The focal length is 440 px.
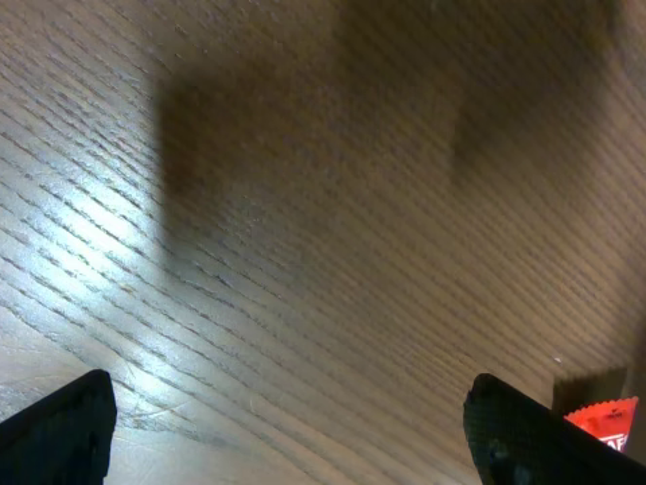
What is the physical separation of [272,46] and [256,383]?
111mm

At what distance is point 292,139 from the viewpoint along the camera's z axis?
0.423 feet

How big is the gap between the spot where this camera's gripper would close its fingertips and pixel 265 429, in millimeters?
80

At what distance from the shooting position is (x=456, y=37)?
0.129 metres

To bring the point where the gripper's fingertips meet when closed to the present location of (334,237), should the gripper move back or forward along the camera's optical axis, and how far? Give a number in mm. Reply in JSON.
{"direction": "forward", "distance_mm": 48}

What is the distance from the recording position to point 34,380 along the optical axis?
0.139 metres

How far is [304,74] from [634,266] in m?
0.141

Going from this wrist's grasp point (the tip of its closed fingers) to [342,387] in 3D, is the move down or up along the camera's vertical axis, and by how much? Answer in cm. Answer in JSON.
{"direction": "down", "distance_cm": 2.0}

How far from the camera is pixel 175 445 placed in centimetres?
15.9

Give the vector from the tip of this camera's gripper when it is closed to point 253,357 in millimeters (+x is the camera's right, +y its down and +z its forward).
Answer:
(-15, 7, 58)

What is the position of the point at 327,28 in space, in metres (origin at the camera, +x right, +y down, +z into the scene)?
(0.001, -0.059, 0.120)

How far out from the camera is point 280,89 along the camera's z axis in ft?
0.405

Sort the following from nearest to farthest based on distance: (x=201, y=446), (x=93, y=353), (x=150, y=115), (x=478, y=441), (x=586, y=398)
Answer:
(x=478, y=441)
(x=150, y=115)
(x=93, y=353)
(x=201, y=446)
(x=586, y=398)

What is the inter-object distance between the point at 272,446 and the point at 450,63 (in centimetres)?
14.8

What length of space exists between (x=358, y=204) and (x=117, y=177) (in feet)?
0.240

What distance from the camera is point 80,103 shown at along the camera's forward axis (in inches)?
4.46

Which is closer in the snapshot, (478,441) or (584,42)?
(478,441)

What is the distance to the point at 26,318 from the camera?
0.131 m

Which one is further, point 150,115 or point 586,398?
point 586,398

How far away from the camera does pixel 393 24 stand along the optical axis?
0.406ft

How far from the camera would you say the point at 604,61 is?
14.0 cm

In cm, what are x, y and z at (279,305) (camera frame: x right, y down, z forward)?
(-1.5, 2.1, 14.7)

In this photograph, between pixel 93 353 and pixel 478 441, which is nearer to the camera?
pixel 478 441

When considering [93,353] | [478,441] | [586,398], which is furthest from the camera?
[586,398]

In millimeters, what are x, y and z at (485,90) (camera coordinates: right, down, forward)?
(48, -46, 136)

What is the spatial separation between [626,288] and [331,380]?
0.382 feet
